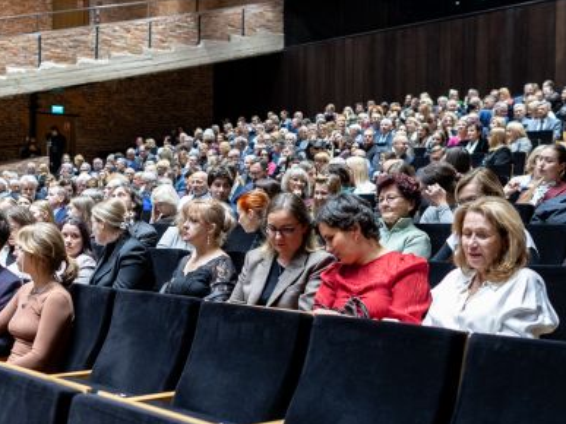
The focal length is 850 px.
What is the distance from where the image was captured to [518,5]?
1003 centimetres

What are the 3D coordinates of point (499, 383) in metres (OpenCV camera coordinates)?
(0.32, 0.26, 1.31)

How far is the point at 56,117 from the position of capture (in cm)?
1170

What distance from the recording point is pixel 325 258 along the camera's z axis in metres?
2.35

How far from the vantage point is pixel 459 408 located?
4.39ft

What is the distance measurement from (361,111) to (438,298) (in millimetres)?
7778

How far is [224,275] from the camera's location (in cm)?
260

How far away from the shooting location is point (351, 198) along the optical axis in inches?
82.6

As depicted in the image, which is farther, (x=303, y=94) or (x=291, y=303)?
(x=303, y=94)

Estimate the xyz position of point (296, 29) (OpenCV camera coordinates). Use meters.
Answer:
(0.16, -2.54, 12.16)

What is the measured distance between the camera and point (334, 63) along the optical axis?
1151 cm

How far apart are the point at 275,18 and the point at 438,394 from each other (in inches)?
445

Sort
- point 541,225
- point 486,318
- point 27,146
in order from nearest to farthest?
point 486,318 → point 541,225 → point 27,146

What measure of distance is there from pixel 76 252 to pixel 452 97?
592cm

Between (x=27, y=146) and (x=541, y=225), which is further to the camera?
(x=27, y=146)

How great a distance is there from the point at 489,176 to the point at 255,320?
4.30 ft

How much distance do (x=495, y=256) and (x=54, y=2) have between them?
11.0 meters

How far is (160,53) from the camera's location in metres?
11.2

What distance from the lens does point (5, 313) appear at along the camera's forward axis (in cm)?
226

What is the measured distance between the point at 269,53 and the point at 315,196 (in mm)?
8781

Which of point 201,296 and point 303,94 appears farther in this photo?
point 303,94

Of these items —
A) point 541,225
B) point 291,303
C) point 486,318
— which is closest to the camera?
point 486,318

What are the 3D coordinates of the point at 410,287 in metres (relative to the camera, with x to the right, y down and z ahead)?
(0.30, 0.18, 2.05)
